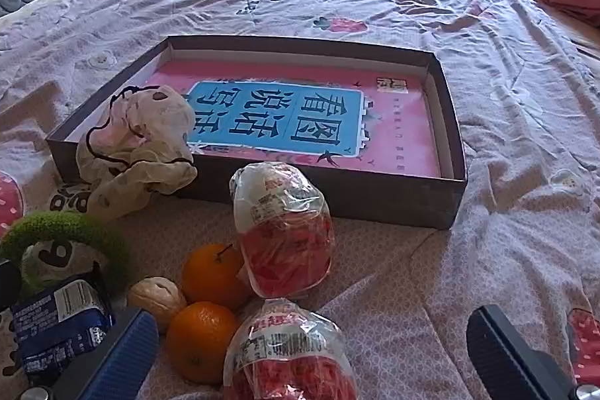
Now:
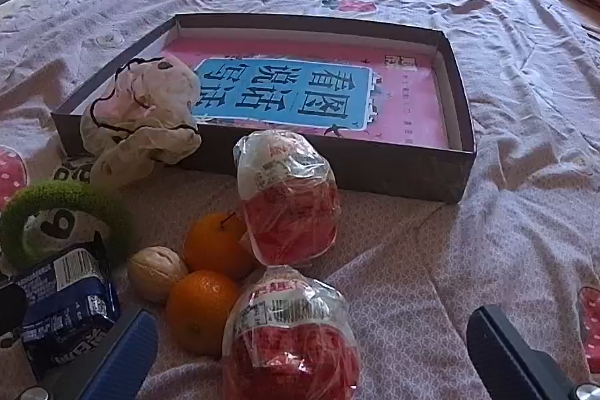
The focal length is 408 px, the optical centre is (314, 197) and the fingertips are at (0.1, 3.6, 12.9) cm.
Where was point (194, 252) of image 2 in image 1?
[192, 283]
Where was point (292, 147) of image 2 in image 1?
[287, 180]
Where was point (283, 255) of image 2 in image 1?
[280, 288]
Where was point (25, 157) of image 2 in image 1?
[20, 182]
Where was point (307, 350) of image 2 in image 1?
[306, 382]
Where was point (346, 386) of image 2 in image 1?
out of view
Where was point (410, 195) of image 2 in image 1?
[403, 222]
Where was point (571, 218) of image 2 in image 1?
[561, 241]
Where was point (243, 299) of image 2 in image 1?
[242, 332]
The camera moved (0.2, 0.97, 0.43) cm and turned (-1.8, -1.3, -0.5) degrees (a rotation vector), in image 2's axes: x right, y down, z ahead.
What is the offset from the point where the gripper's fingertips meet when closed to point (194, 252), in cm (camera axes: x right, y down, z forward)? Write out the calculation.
Same point in image 1: (192, 283)
Lens distortion: too large to triangulate
Depth by eye ≈ 20.0 cm
Right of the camera ≈ -6.2 cm
Down from the camera ≈ 2.8 cm
From the fingertips = (right, down, depth) - fingertips = (-6.2, 2.8, 20.0) - (0.1, 3.6, 12.9) = (-6.3, -0.8, 7.1) cm
If I closed now, would that point be between the fingertips? no
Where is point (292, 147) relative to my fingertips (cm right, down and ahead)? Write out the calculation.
Same point in image 1: (287, 180)
Lens distortion: small
Corrected for the turn = (287, 180) rotated by (1.8, 1.3, 0.5) degrees = (296, 167)
Disparity in y = 167 - 147 = 20 px
Pixels from centre = 167 - 197 = -30 px
Depth = (focal length * move down - pixels from centre * move ahead) / disparity = (408 * 0.97 - (-30) * 0.43) / 20 = (395.76 - (-12.9)) / 20 = 408.66 / 20 = 20.4 cm
Right of the camera = (x - centre x) * depth / focal length = (292 - 314) * 20.4 / 408 = -1.1 cm
Down from the camera = (y - centre y) * depth / focal length = (147 - 197) * 20.4 / 408 = -2.5 cm
From the fingertips = (right, down, depth) - fingertips = (-1.1, -2.5, 20.4) - (0.1, 3.6, 12.9) = (-1.2, -6.1, 7.5) cm
If I closed now, would that point be between the fingertips? no
